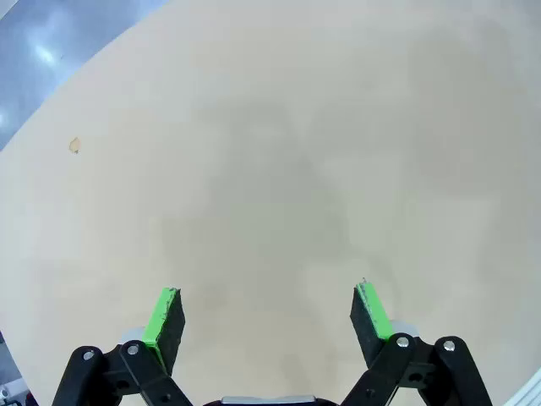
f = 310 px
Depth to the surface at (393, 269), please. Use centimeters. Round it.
24 cm
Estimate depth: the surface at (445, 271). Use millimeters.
234 mm
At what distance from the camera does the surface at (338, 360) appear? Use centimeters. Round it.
23 cm
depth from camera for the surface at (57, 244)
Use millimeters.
275 mm
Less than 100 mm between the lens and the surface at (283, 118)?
No
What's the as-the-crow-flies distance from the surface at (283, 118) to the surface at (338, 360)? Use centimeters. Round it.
22 cm
